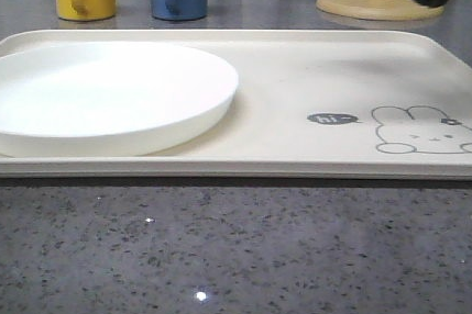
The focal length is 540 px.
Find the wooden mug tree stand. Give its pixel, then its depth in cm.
(383, 0), 66.5 cm
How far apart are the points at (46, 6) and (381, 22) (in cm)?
46.9
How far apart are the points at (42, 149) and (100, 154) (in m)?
0.029
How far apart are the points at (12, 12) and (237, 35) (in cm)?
42.9
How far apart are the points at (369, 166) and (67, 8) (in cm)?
44.6
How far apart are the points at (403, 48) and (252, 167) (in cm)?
29.2
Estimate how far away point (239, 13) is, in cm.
84.3
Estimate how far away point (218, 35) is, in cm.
50.7
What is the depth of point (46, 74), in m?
0.414
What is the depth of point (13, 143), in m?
0.276
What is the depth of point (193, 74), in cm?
41.4
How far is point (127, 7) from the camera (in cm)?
78.1
